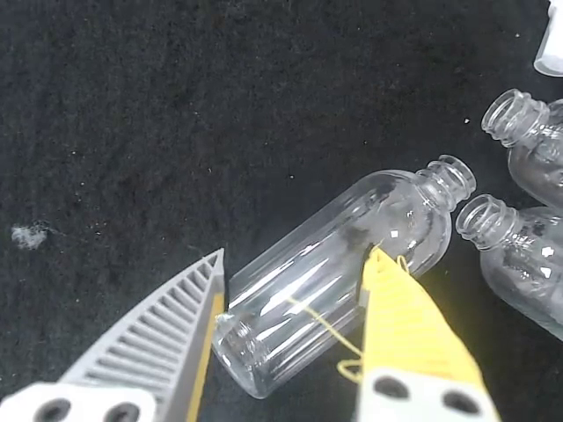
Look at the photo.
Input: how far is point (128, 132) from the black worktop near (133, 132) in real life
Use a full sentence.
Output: The black worktop near (133, 132) and point (128, 132) sit about 2 millimetres from each other.
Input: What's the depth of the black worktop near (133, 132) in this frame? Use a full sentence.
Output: The black worktop near (133, 132) appears at a camera distance of 169 millimetres.
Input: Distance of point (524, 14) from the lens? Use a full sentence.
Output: In camera coordinates, point (524, 14) has a depth of 179 millimetres.
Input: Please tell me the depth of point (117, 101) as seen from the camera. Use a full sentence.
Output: Point (117, 101) lies at roughly 169 millimetres from the camera.
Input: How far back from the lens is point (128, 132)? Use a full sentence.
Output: Point (128, 132) appears at a camera distance of 169 millimetres.
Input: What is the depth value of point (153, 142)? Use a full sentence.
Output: From the viewpoint of this photo, point (153, 142) is 169 millimetres away.
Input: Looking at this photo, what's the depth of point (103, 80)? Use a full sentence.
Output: The z-distance from the camera to point (103, 80) is 169 millimetres.
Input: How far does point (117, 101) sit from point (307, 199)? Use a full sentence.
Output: Point (307, 199) and point (117, 101) sit about 90 millimetres from each other.
